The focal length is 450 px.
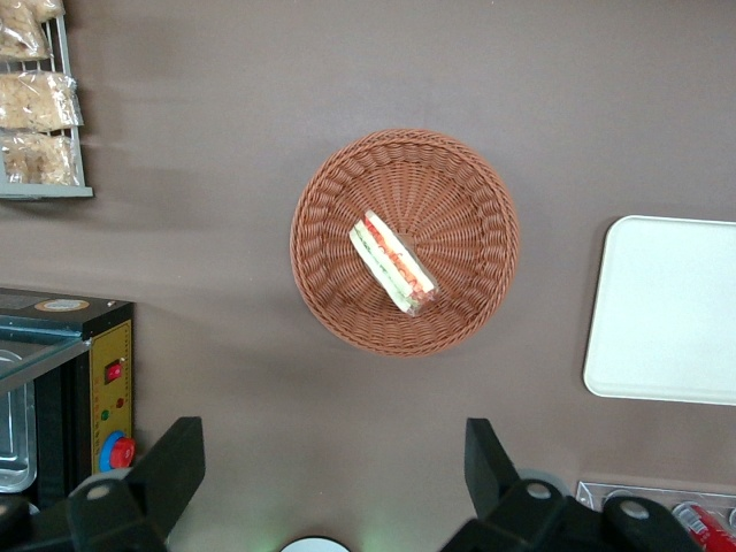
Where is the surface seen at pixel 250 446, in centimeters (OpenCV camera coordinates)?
(-18.7, 25.5, 68.7)

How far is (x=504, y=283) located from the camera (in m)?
0.576

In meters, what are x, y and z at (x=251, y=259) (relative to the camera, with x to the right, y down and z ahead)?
(-0.170, -0.032, 0.633)

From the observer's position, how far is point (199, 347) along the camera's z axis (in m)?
0.659

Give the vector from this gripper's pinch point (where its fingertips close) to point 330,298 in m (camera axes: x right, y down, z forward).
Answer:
(-0.043, -0.030, 0.446)

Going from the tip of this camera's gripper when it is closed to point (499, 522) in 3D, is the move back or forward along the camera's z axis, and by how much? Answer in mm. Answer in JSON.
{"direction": "back", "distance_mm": 72}

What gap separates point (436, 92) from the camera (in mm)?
587

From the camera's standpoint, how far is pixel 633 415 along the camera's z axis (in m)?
0.666

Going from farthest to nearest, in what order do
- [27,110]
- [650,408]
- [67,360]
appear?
1. [650,408]
2. [27,110]
3. [67,360]

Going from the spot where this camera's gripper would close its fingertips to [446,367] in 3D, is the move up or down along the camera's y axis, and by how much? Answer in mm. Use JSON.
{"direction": "down", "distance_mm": 73}

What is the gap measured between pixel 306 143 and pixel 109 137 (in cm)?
26.9

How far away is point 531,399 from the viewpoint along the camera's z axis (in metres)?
0.664

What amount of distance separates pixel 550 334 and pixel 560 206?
0.599 feet

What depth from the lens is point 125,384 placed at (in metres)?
0.640

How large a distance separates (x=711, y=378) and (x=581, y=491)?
0.255m

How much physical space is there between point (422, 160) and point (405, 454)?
437mm

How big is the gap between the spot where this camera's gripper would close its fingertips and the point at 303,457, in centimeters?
57.6

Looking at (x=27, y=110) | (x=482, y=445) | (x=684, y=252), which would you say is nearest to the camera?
(x=482, y=445)

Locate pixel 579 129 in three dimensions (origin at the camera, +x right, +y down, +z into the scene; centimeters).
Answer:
(27.7, -20.4, 59.2)

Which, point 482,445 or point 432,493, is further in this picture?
point 432,493

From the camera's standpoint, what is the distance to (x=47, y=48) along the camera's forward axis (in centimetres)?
56.9

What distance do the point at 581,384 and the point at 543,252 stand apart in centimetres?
20.9

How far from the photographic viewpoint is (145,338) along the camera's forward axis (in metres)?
0.657

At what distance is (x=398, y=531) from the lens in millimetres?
709

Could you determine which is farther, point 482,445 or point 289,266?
point 289,266

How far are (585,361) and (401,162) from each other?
1.284 feet

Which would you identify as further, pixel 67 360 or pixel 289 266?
pixel 289 266
